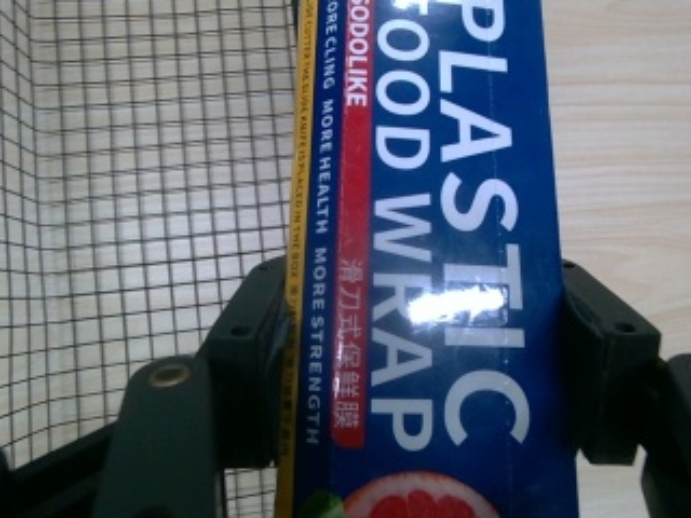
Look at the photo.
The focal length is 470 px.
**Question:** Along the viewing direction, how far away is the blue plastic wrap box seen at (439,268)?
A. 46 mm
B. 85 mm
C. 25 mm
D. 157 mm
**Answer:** B

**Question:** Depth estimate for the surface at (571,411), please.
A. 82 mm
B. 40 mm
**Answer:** A

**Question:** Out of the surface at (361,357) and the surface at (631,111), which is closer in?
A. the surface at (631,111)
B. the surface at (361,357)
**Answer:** B

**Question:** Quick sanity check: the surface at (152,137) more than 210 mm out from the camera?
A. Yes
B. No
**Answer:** A

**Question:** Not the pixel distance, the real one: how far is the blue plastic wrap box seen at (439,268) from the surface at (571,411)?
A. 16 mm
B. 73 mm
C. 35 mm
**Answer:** C

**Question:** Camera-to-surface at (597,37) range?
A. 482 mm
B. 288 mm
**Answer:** B

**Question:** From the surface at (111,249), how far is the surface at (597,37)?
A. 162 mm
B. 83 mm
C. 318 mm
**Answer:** C

